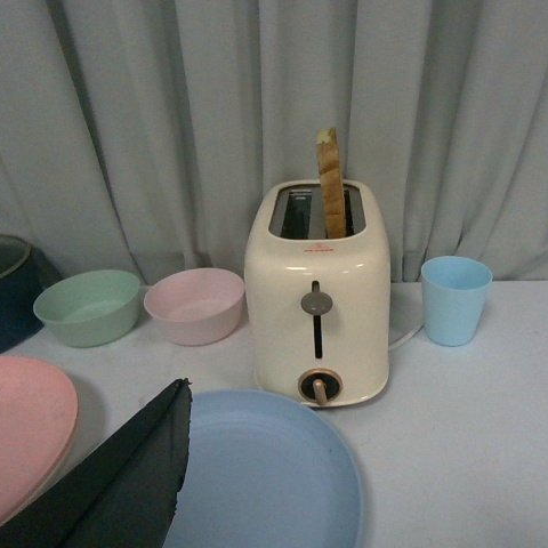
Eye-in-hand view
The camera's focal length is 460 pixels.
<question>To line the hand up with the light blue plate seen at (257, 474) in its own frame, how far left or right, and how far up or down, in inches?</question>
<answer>It's 2.4 in to the left and 10.1 in down.</answer>
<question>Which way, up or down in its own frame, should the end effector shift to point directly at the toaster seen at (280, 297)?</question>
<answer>For pointing at the toaster seen at (280, 297), the required vertical shift in the gripper's own frame is down.</answer>
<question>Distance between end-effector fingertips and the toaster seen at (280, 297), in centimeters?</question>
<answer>27.5 cm away.</answer>
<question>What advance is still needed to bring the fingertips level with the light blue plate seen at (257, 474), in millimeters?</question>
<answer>168 mm from the fingertips.</answer>
